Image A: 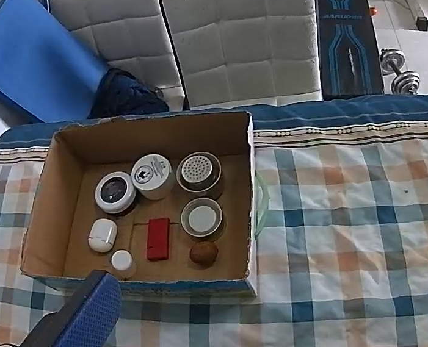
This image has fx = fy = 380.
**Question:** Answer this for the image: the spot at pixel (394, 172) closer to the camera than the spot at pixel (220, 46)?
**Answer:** yes

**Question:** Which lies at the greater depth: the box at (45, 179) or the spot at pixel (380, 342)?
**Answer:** the box at (45, 179)

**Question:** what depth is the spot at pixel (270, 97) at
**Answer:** about 110.3 centimetres

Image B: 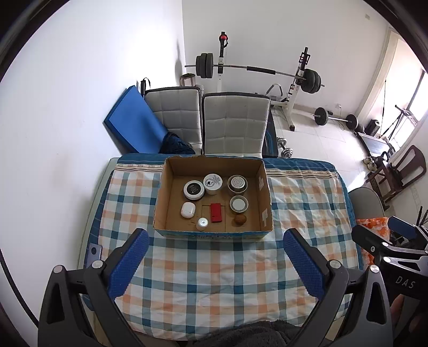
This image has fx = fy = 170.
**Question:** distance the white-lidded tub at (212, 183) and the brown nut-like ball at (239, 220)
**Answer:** about 16.1 centimetres

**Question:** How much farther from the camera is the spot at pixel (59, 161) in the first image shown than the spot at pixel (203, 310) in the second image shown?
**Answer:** 23.1 centimetres

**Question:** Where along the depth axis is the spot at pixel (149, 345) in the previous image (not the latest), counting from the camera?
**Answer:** about 50.3 centimetres

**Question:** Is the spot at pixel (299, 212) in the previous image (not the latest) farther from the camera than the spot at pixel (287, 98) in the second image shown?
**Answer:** no

